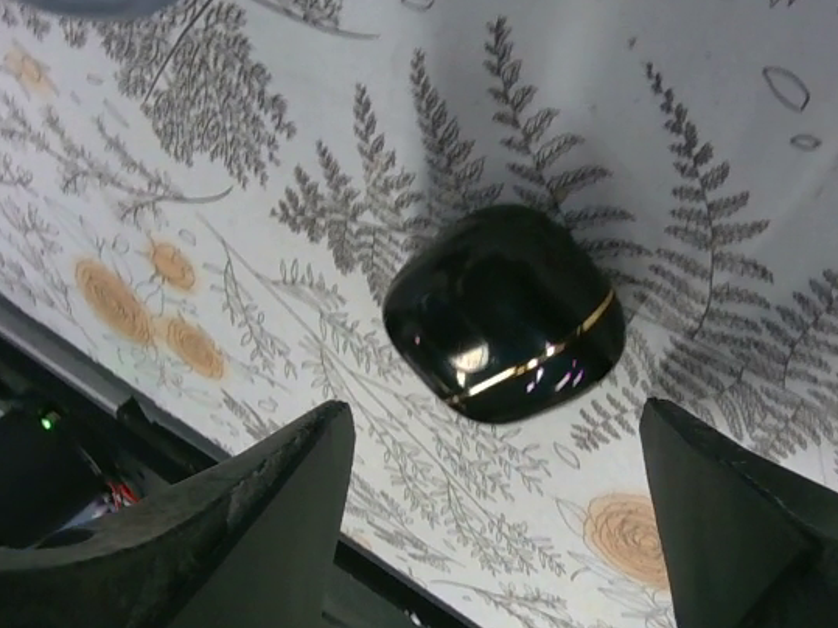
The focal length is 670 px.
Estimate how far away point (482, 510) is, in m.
0.22
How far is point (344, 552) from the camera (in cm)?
30.6
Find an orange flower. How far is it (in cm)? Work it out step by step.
Location: (108, 294)
Endpoints: (82, 260), (145, 345)
Apparent size = √((145 − 82)² + (345 − 260)²) = 106 px
Real size ≈ 3.9 cm
Distance = focal length × real size / apparent size = 670 × 3.9 / 106 = 24.7 cm
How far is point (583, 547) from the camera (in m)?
0.21
